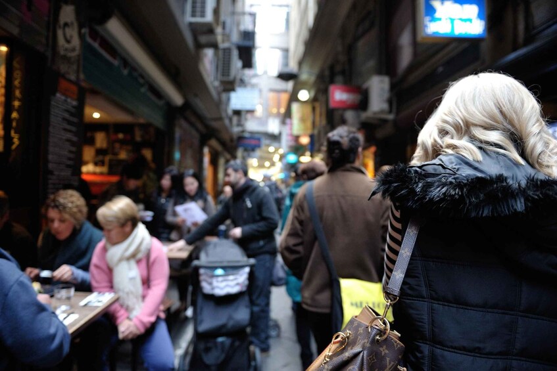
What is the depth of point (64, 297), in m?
2.578
